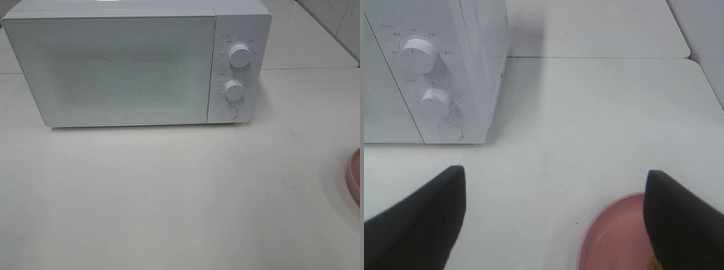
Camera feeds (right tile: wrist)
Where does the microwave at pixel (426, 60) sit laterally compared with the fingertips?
left 5.4 inches
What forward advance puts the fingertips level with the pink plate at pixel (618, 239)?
7.8 inches
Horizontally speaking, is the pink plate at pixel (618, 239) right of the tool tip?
yes
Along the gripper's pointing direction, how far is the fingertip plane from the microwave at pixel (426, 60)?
9.5 inches
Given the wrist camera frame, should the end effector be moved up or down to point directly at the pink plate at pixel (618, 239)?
down
